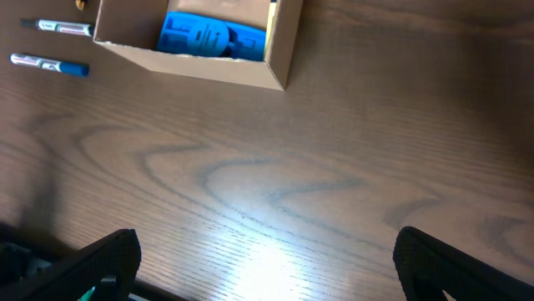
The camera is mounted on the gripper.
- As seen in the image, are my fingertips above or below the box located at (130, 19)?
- Below
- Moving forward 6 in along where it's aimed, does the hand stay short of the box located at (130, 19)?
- Yes
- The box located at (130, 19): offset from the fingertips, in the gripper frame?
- Left 161 mm, then up 79 mm, then forward 280 mm
